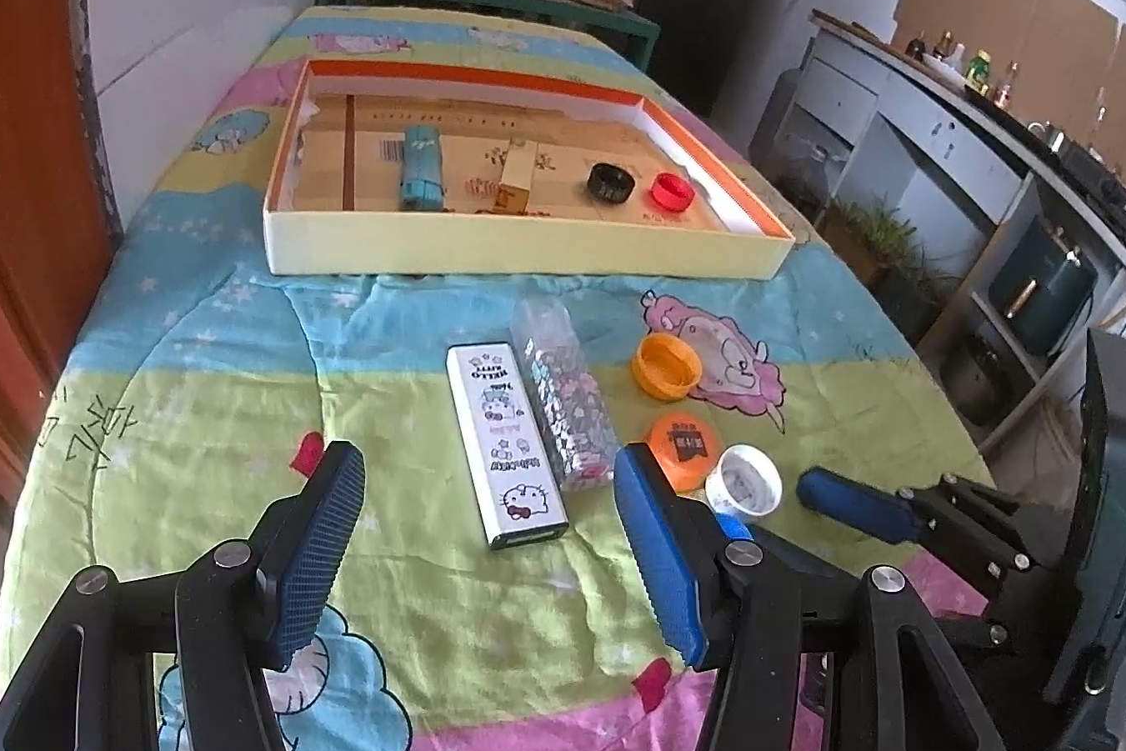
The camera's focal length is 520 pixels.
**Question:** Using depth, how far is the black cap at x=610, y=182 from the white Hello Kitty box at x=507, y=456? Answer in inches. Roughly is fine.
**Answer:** 8

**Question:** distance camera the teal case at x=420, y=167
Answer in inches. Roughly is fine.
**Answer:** 11

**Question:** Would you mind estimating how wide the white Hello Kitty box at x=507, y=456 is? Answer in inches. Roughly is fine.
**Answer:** 1

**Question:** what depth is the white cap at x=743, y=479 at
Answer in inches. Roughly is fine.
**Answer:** 7

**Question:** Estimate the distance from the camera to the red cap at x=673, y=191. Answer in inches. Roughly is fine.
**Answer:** 14

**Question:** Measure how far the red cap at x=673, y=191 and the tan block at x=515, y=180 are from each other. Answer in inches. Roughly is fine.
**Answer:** 5

